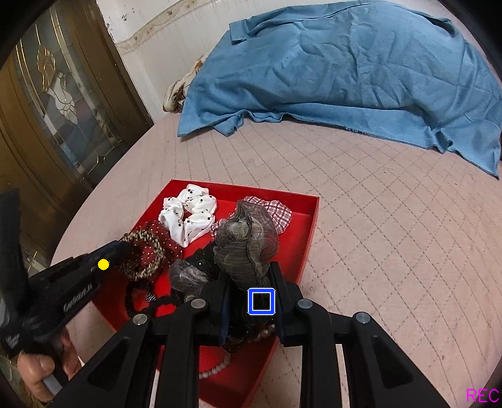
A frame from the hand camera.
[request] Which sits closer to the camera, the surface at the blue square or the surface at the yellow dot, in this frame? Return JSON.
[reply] {"value": "surface at the blue square"}
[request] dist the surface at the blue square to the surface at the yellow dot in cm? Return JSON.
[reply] {"value_cm": 14.8}
